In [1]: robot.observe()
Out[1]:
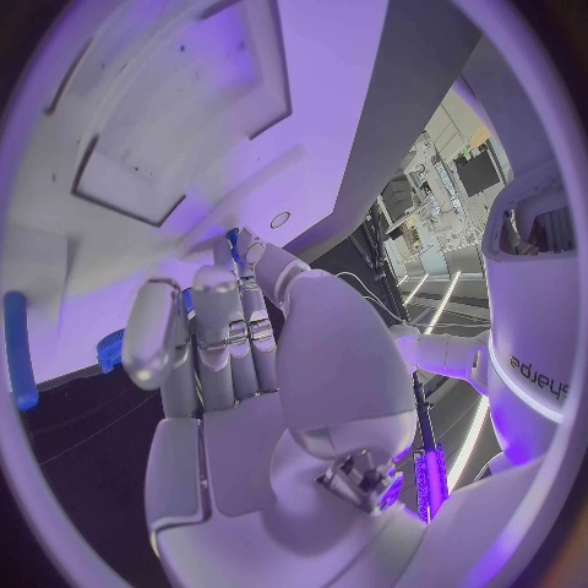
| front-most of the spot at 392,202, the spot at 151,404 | spot at 151,404 |
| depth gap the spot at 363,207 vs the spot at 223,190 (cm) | 27 |
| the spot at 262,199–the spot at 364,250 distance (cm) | 67 |
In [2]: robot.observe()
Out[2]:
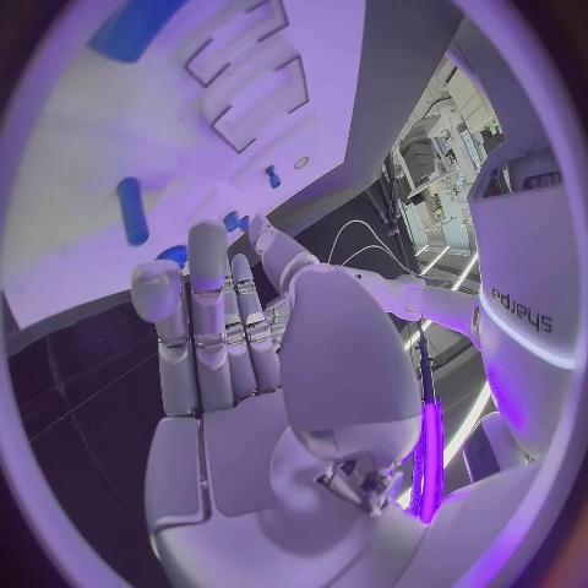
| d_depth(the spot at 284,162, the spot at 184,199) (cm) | 4 |
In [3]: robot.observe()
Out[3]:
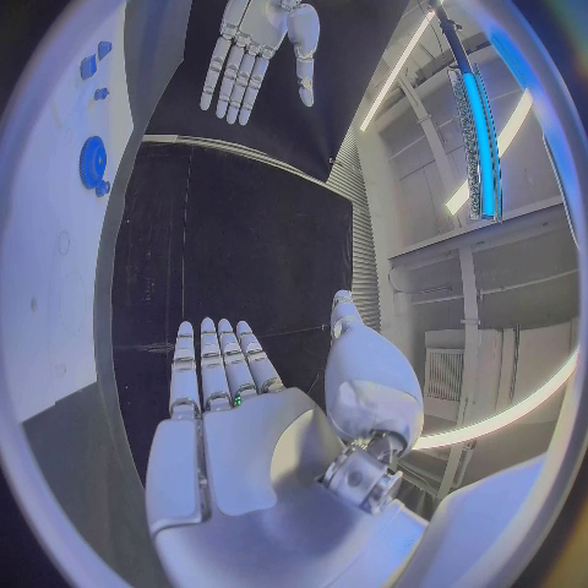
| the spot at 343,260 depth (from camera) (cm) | 113 |
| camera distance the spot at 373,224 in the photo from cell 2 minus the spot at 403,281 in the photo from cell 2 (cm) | 22 |
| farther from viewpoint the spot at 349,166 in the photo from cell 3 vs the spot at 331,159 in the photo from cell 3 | spot at 349,166 in the photo from cell 3 |
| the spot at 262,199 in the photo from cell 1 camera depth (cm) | 12 |
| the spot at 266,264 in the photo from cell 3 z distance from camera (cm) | 88 |
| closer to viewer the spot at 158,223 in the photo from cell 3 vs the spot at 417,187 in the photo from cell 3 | spot at 158,223 in the photo from cell 3 |
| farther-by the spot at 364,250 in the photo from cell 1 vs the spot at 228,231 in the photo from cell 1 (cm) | 55 |
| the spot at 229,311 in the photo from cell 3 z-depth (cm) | 81 |
